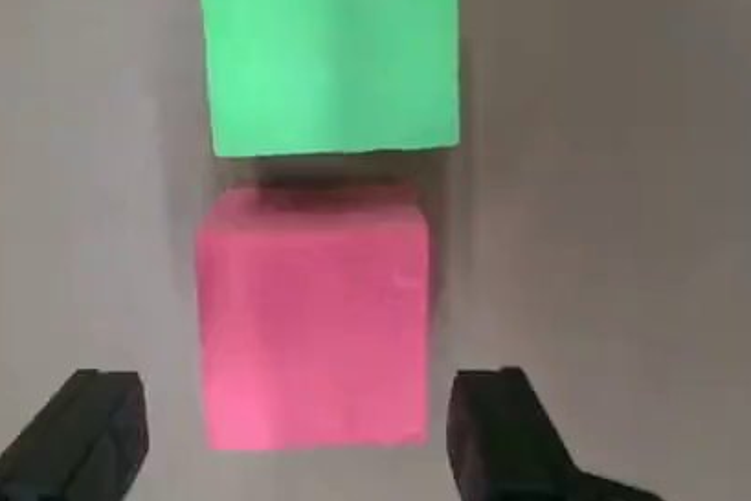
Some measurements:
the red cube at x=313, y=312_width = 2.3 inches
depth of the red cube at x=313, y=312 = 7.1 inches
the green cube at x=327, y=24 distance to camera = 6.6 inches
